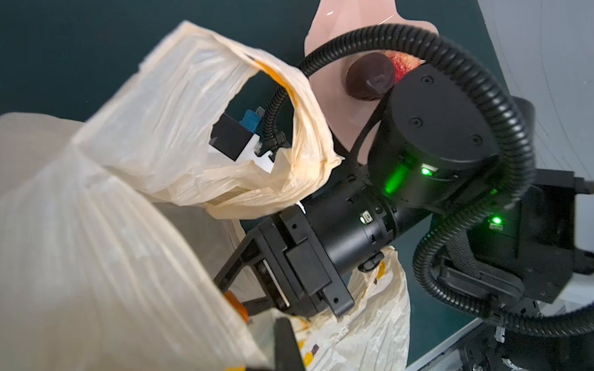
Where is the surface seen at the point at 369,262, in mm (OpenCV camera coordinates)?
(47, 48, 201)

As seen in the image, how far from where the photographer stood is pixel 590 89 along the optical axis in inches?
21.98

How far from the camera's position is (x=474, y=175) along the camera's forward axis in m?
0.156

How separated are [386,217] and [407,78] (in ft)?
0.274

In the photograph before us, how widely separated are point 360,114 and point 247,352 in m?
0.347

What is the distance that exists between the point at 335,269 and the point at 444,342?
0.331 meters

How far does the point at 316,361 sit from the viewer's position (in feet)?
0.549

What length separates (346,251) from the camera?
0.637 ft

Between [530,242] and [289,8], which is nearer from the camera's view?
[530,242]

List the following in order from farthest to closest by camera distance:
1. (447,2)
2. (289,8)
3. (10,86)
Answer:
(447,2) > (289,8) > (10,86)

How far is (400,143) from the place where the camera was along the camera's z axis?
160mm

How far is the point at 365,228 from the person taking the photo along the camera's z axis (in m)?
0.198

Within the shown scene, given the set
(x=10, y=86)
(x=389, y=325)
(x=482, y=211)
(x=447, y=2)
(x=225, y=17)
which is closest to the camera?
(x=482, y=211)

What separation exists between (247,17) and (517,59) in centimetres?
58.0

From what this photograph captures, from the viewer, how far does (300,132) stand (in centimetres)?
13.8

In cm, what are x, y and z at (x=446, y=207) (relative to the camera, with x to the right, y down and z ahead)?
(8.5, 1.1, 17.4)

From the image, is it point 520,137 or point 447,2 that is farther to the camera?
point 447,2

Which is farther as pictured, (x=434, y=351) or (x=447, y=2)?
(x=447, y=2)

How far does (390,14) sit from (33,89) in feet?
1.371

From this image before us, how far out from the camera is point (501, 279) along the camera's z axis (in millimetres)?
180

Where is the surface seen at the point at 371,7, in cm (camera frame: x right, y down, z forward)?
(9.7, -22.3, 38.9)

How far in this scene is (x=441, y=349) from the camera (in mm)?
410

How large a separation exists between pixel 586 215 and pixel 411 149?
0.105 m
